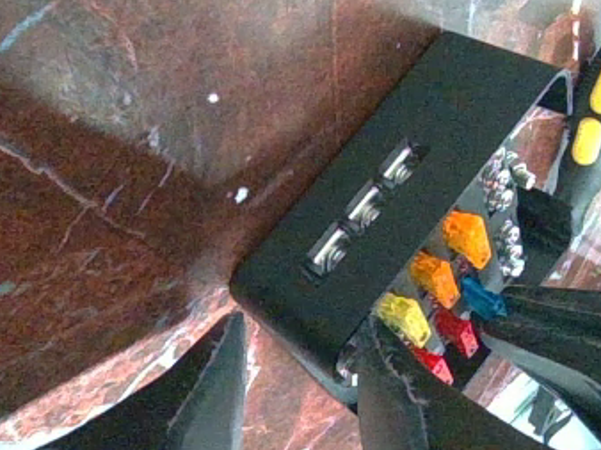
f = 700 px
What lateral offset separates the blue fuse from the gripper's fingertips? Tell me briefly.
From here, 5.7 centimetres right.
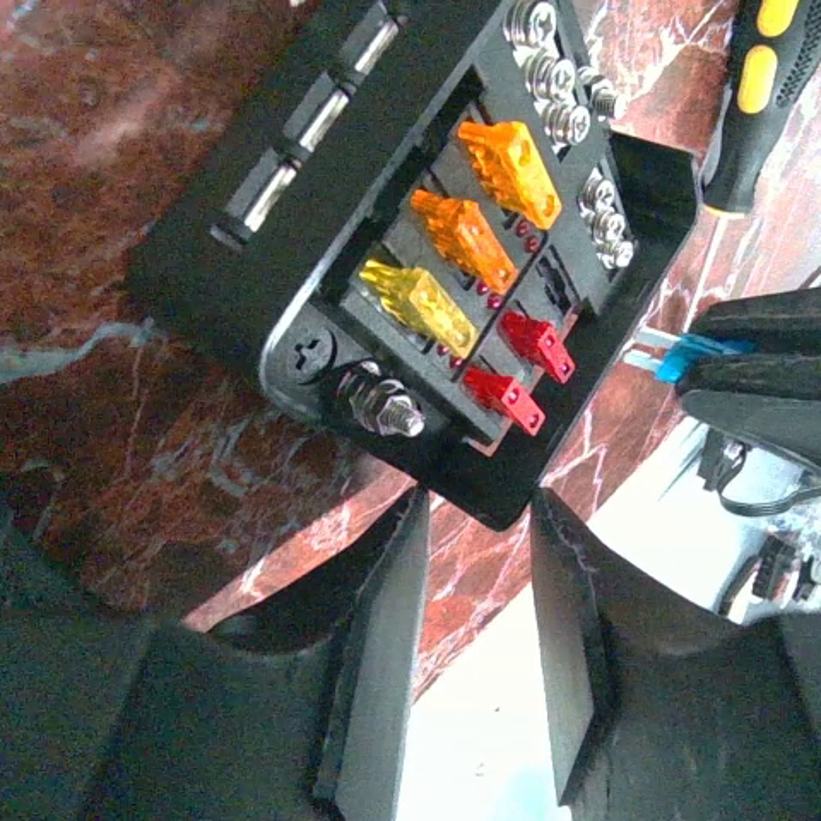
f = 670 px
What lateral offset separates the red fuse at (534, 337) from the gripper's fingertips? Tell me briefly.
From here, 1.6 centimetres right.
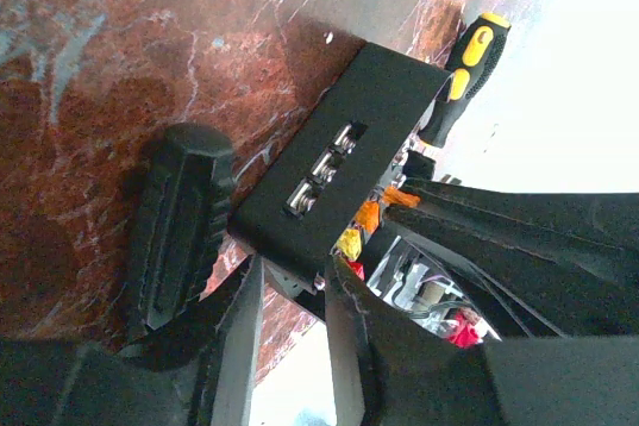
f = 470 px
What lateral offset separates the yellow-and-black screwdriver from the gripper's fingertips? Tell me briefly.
From here, 10.9 centimetres right.
